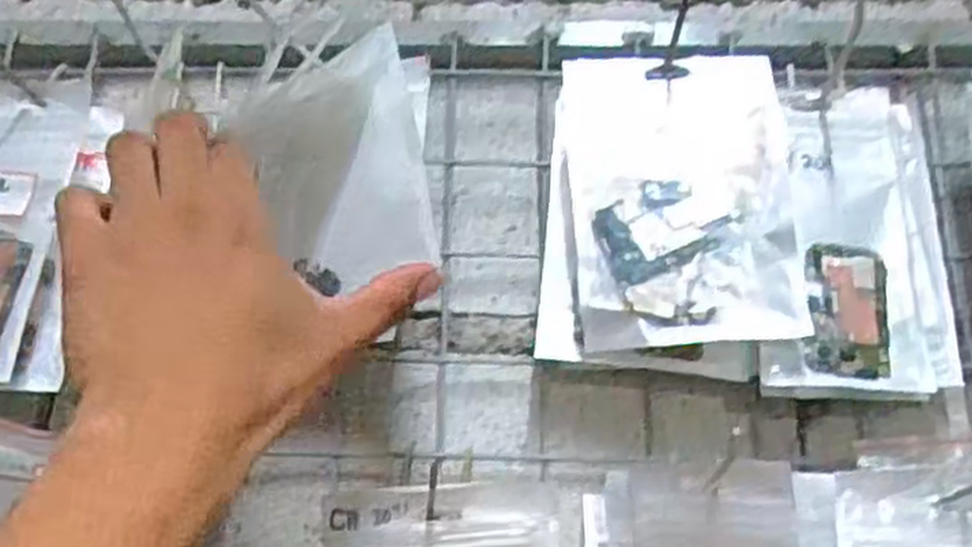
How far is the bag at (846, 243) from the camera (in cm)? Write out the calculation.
Edge pixels: (869, 88), (860, 398)
Physical size ≈ 15.8 cm
Size in pixels = √((869 − 860)² + (398 − 88)²) = 310 px
Focal length ≈ 940 px
Distance = focal length × physical size ÷ size in pixels = 940 × 15.8 ÷ 310 = 47.9 cm
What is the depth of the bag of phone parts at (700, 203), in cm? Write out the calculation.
Edge pixels: (685, 58), (685, 345)
Physical size ≈ 14.1 cm
Size in pixels = 345 − 58 = 287 px
Distance = focal length × physical size ÷ size in pixels = 940 × 14.1 ÷ 287 = 46.2 cm
